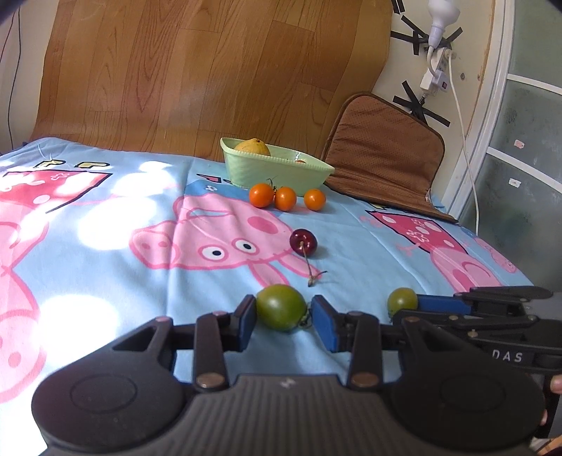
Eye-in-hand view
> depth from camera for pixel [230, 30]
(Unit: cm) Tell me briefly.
About 38 cm.
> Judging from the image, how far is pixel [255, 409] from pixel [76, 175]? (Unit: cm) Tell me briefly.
37 cm or so.
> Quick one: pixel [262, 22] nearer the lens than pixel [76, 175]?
No.
